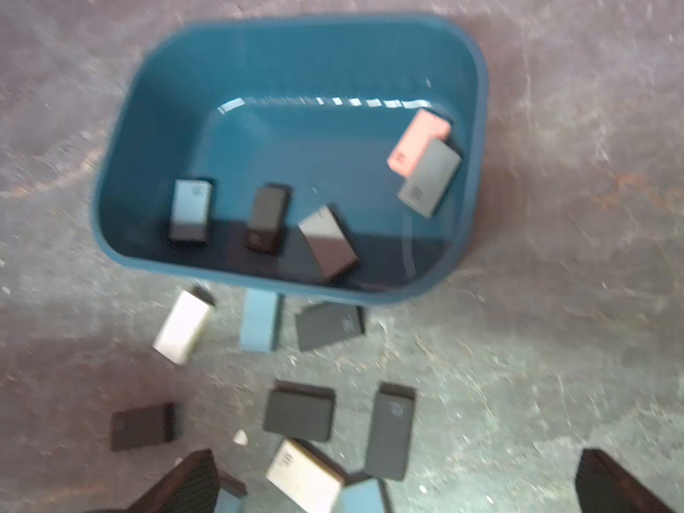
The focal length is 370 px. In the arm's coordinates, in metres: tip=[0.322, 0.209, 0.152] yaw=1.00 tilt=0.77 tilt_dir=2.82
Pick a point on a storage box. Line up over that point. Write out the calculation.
Storage box: pixel (274, 57)
Spot straight below the gripper: (450, 419)
Offset right in the image ~ -0.113 m
Offset up in the image ~ 0.229 m
Image right, in the arm's axes = (cos(yaw), sin(yaw)) = (cos(1.00), sin(1.00)) = (0.540, 0.841)
Image up, in the arm's axes = (-sin(yaw), cos(yaw)) = (-0.841, 0.540)
Move = offset right * image right + offset up * image up = -0.113 * (0.540, 0.841) + 0.229 * (-0.841, 0.540) = (-0.254, 0.029) m
Goal = tip + move = (0.322, 0.209) + (-0.254, 0.029) = (0.068, 0.238) m
Length of the move = sqrt((-0.254)**2 + 0.029**2) = 0.256 m
Lined up before moving (within 0.02 m)? 0.256 >= 0.02, so no
